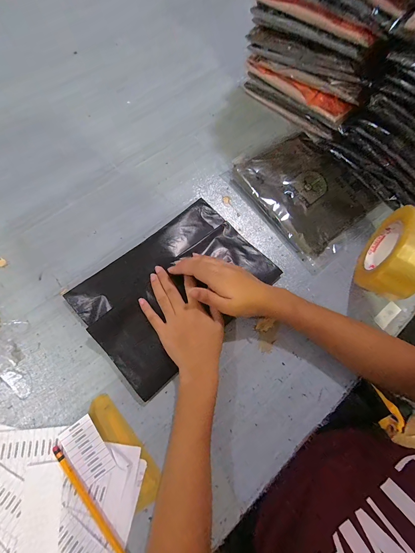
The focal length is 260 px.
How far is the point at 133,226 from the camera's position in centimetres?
43.8

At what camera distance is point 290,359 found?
1.228 ft

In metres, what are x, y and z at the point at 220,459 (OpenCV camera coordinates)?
(0.016, 0.235, 0.327)

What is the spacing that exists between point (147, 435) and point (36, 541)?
155mm

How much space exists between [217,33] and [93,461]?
3.903 ft

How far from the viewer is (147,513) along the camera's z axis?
30.3 cm

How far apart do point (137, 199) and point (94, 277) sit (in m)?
0.158

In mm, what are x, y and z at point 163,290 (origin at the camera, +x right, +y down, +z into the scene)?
(-64, 20, 371)

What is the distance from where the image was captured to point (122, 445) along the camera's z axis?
1.061 ft

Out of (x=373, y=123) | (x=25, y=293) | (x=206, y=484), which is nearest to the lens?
(x=206, y=484)

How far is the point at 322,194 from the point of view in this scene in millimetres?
467

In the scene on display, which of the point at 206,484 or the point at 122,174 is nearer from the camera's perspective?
the point at 206,484

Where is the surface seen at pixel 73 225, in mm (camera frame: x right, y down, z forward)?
(-226, -86, 432)

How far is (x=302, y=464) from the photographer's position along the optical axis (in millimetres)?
343

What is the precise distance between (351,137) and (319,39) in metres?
0.166

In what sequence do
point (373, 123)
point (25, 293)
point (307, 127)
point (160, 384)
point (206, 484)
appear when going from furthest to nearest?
point (307, 127)
point (373, 123)
point (25, 293)
point (160, 384)
point (206, 484)

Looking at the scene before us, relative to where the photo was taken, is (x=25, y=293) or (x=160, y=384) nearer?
(x=160, y=384)

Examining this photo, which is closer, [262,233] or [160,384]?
[160,384]

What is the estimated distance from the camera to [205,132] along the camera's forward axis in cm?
52.1

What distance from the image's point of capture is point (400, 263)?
320 millimetres

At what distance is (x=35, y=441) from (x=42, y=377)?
0.075 meters

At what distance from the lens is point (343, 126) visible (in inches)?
18.85

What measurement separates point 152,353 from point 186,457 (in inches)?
5.16
